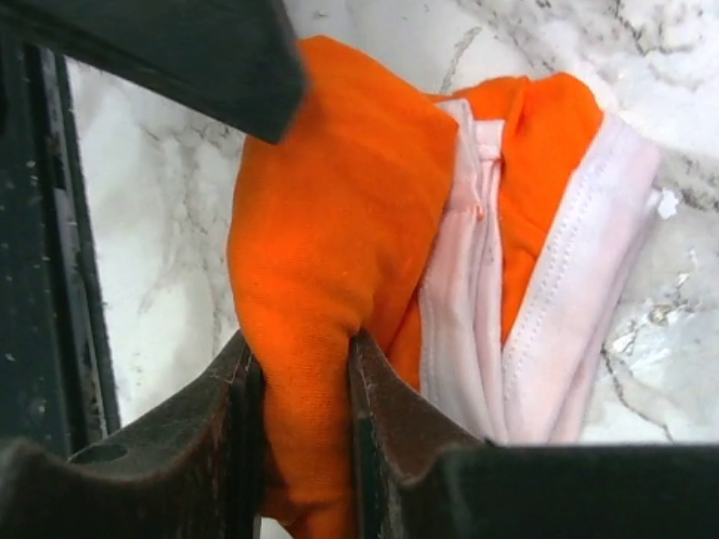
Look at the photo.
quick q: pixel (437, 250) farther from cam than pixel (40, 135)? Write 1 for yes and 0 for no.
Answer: 0
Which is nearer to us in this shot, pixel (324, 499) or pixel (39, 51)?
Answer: pixel (324, 499)
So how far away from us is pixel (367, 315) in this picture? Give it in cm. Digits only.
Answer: 13.1
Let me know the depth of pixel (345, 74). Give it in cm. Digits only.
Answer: 13.2
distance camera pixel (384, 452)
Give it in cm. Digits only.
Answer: 7.4
